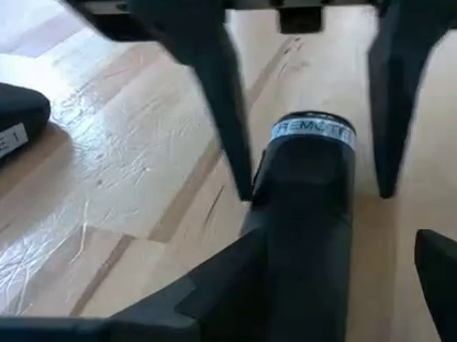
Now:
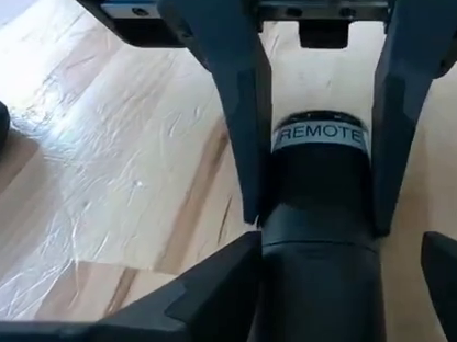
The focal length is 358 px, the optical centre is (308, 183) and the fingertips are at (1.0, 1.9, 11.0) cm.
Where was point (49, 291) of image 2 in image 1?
[58, 247]
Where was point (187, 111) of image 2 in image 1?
[198, 117]
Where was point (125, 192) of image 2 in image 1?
[134, 175]
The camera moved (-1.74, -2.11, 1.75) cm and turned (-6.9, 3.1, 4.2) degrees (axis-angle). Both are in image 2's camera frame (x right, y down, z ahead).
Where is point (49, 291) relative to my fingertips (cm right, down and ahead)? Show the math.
In image 1: (58, 247)
Lens distortion: small
With the camera's turn undone = (58, 247) rotated by (6.9, -3.1, -4.2) degrees = (37, 224)
Disparity in y = 224 - 291 = -67 px
Pixels from centre = 224 - 183 = 41 px
Depth = (focal length * move down - pixels from centre * move ahead) / disparity = (358 * (-2.11) - 41 * 1.75) / (-67) = (-755.38 - 71.75) / (-67) = -827.13 / (-67) = 12.3 cm
Right of the camera = (x - centre x) * depth / focal length = (49 - 308) * 12.3 / 358 = -8.9 cm
Down from the camera = (y - centre y) * depth / focal length = (291 - 183) * 12.3 / 358 = 3.7 cm
Offset = (right, down, depth) - fingertips = (-8.9, 3.7, 12.3) - (1.0, 1.9, 11.0) = (-9.9, 1.8, 1.3) cm
Would the fingertips close on that exact spot? no
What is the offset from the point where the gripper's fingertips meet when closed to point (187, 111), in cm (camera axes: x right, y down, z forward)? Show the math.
In image 1: (198, 117)
Lens distortion: small
With the camera's turn undone = (198, 117) rotated by (6.9, -3.1, -4.2) degrees = (166, 79)
Disparity in y = 79 - 111 = -32 px
Pixels from centre = 79 - 183 = -104 px
Depth = (focal length * move down - pixels from centre * move ahead) / disparity = (358 * (-2.11) - (-104) * 1.75) / (-32) = (-755.38 - (-182)) / (-32) = -573.38 / (-32) = 17.9 cm
Right of the camera = (x - centre x) * depth / focal length = (187 - 308) * 17.9 / 358 = -6.0 cm
Down from the camera = (y - centre y) * depth / focal length = (111 - 183) * 17.9 / 358 = -3.6 cm
Offset = (right, down, depth) - fingertips = (-6.0, -3.6, 17.9) - (1.0, 1.9, 11.0) = (-7.0, -5.5, 6.9) cm
Would the fingertips close on that exact spot? no
